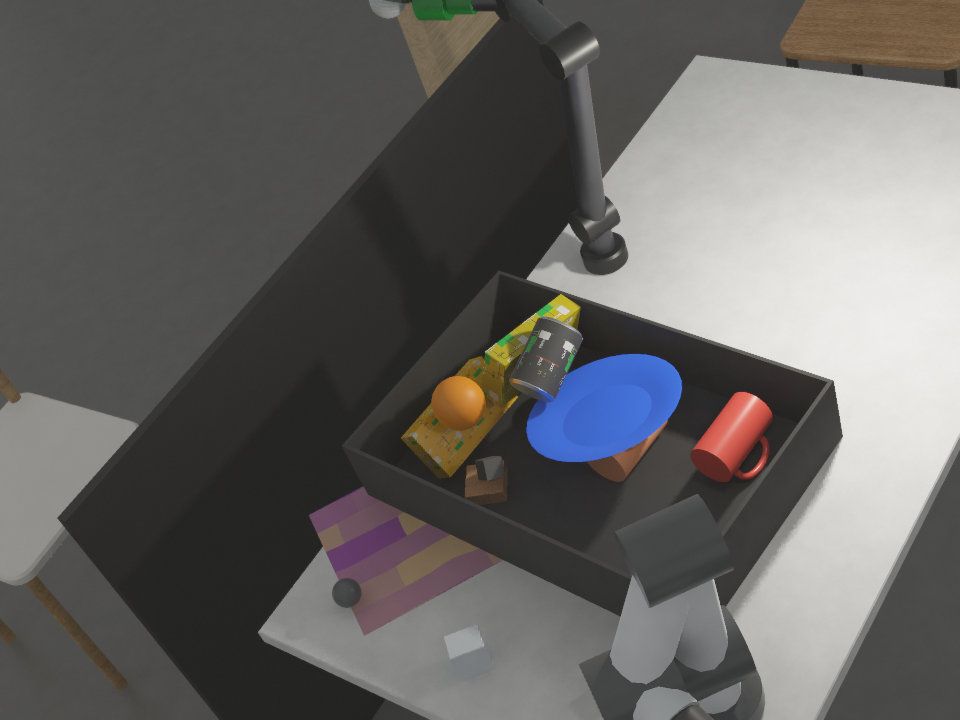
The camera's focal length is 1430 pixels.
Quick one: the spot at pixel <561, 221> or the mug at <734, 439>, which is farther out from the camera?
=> the spot at pixel <561, 221>
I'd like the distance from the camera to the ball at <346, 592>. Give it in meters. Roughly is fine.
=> 2.1 metres
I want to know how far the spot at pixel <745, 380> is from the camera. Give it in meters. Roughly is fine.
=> 2.1 metres
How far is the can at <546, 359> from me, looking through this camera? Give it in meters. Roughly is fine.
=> 2.1 metres
